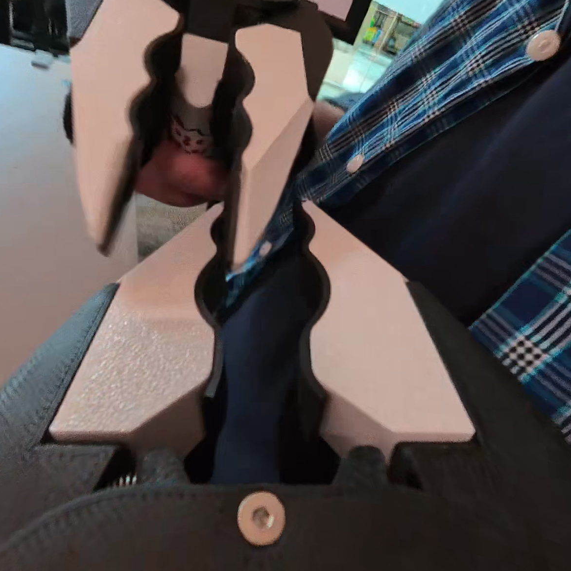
<question>Estimate how far from the lens the table at (8, 181) is.
a. 30 cm b. 65 cm</question>
<answer>a</answer>
<question>Going by depth from the camera, is point (218, 125) the nearer one relative to point (147, 151)?
a. No b. Yes</question>
<answer>a</answer>
<question>depth of point (164, 524)
a. 5 cm b. 3 cm</question>
<answer>a</answer>
<question>How far is the table at (8, 181) located from point (164, 524)?
a. 8 cm b. 35 cm c. 17 cm</question>
<answer>b</answer>
<question>What depth does the camera see point (61, 5) at?
a. 691 cm b. 1464 cm c. 154 cm d. 326 cm</question>
<answer>c</answer>
